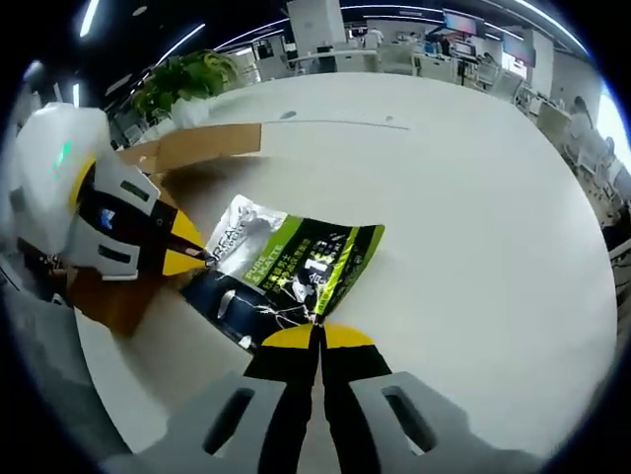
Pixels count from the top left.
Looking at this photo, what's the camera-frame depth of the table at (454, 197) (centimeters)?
17.7 centimeters
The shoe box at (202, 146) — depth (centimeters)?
18.6 centimeters
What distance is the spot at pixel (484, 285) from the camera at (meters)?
0.118 meters
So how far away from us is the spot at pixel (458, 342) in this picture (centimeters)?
10.1 centimeters
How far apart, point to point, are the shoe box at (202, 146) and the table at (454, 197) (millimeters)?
269 millimeters
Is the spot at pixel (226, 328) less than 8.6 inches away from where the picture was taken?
Yes
